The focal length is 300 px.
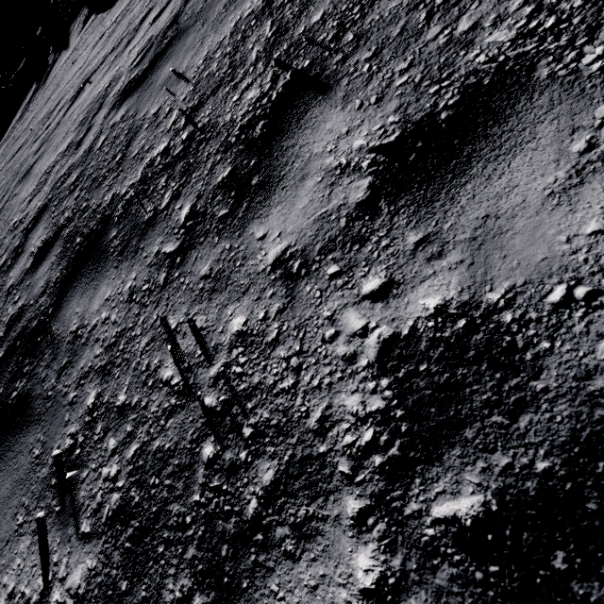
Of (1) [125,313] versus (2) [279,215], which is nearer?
(2) [279,215]

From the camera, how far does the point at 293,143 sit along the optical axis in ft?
5.38

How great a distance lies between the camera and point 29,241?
388cm

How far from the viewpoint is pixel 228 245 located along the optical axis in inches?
64.9

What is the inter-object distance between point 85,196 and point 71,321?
1645 mm

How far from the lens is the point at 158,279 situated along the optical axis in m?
1.93

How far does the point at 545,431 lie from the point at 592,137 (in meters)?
0.84

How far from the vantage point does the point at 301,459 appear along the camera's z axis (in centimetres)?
103

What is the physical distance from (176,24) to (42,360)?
13.5 feet

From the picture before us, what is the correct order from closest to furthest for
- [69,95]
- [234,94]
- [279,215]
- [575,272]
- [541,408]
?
[541,408], [575,272], [279,215], [234,94], [69,95]

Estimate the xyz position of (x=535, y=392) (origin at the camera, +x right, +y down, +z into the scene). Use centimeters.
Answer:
(58, 23, 76)

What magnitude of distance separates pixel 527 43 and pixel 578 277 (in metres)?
0.92

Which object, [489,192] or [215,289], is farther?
[215,289]

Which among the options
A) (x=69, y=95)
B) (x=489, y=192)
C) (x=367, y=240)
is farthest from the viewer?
(x=69, y=95)

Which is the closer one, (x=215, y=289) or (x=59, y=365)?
(x=215, y=289)

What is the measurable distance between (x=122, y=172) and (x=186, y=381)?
253cm

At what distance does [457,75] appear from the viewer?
121cm

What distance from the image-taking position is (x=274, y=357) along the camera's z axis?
1.23 metres

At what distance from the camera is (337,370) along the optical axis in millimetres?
1062

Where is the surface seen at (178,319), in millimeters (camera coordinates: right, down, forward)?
(-682, 97, 1672)

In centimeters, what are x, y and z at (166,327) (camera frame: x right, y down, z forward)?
(-77, 14, 171)

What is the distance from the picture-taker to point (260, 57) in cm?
220

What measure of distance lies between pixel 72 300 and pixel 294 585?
2.69 m
